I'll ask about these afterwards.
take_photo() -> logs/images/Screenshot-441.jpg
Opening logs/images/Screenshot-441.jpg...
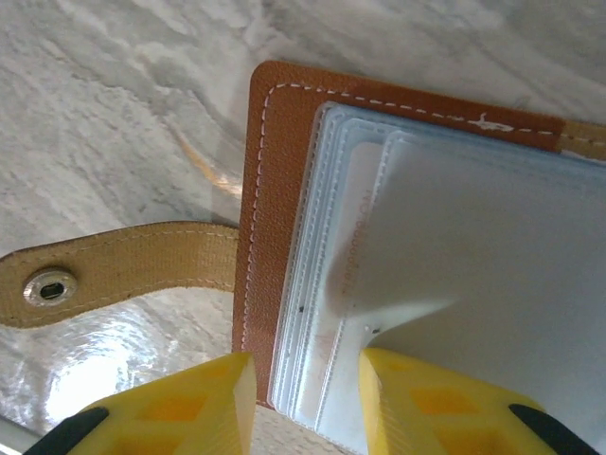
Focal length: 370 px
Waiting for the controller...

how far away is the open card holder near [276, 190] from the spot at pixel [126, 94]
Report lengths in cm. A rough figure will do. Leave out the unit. 4
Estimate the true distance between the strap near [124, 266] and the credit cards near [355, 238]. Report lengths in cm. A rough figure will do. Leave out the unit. 6
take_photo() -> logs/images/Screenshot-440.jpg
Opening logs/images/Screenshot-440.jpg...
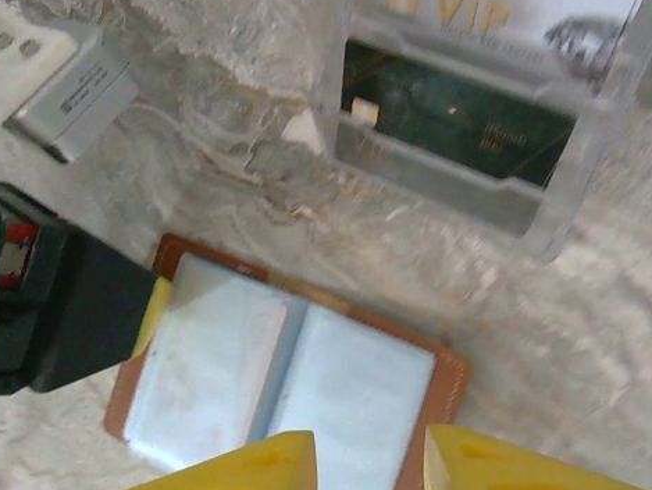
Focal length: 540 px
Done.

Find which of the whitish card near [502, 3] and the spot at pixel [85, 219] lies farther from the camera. spot at pixel [85, 219]
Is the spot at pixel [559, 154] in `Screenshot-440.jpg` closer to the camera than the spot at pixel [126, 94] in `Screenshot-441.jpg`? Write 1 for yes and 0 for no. 0
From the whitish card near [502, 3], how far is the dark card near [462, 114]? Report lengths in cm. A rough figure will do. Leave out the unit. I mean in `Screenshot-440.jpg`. 4
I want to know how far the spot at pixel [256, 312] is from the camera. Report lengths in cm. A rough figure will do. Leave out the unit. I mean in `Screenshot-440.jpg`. 24
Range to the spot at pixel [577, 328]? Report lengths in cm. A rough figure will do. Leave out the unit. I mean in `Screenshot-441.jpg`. 8
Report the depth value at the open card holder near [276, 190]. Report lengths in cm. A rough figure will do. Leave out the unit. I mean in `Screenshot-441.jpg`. 8
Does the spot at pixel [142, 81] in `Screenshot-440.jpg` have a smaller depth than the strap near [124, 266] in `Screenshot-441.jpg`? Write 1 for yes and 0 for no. 0
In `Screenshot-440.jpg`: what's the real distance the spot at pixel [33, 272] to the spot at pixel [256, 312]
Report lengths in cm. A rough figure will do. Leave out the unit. 9
